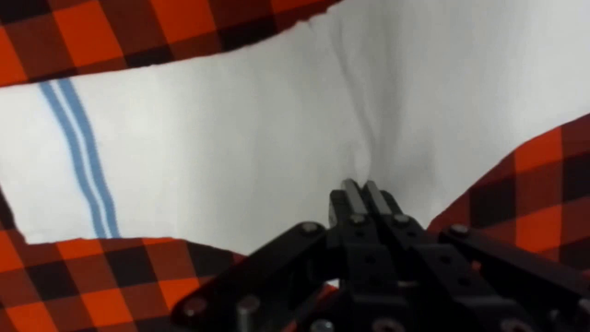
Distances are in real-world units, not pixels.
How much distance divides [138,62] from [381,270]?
24.2 cm

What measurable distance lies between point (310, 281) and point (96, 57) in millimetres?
241

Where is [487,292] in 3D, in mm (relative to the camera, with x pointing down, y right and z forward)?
(32, 49, 86)

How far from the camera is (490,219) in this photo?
0.295 meters

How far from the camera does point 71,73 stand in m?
0.260

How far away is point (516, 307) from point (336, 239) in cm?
5.9

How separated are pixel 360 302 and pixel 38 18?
300 mm

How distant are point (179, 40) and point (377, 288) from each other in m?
0.233

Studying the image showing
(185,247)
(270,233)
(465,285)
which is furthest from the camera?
(185,247)

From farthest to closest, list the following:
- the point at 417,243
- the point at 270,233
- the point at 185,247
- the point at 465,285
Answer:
the point at 185,247, the point at 270,233, the point at 417,243, the point at 465,285

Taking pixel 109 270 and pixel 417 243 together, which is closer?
pixel 417 243

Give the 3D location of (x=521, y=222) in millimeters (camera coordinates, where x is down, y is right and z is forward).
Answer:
(49, 197, 295)

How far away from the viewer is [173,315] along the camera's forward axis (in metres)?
0.083

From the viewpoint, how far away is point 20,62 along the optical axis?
0.259 meters

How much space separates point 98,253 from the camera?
311 millimetres

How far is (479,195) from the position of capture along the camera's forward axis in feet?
0.940

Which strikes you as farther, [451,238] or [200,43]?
[200,43]

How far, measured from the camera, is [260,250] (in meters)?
0.110

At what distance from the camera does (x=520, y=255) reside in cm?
10.9

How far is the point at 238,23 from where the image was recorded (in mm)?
248

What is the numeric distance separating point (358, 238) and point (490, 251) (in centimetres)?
4.2

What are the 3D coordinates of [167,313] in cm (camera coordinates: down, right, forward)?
(14.5, -12.6, 33.3)

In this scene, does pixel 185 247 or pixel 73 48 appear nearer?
pixel 73 48
